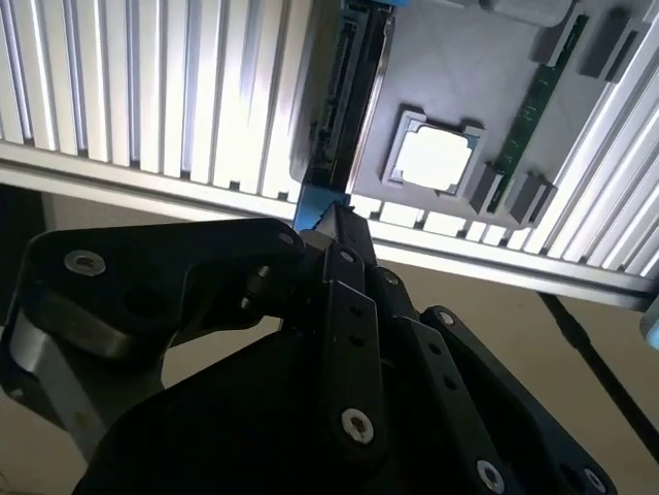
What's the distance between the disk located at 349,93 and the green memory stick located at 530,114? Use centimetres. 19.7
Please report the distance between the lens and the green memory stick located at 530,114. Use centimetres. 28.8
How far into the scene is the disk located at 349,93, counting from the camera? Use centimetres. 15.0
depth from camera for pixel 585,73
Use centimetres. 27.1
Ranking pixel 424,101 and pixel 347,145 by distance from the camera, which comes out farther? pixel 424,101
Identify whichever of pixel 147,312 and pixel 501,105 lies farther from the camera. pixel 501,105
